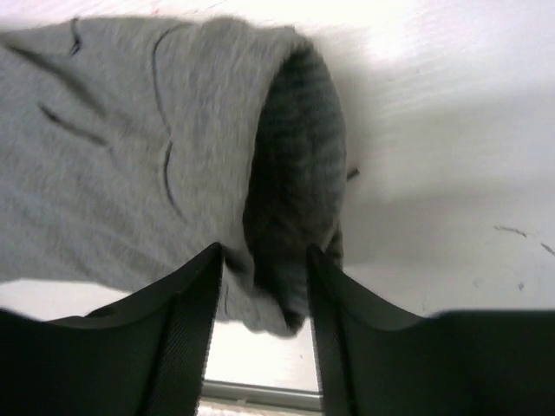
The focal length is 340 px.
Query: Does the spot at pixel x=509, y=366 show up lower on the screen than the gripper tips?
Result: yes
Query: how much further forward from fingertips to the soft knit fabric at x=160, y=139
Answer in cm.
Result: 5.6 centimeters
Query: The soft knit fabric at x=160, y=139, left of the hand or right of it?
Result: left
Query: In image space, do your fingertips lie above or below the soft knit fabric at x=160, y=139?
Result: below
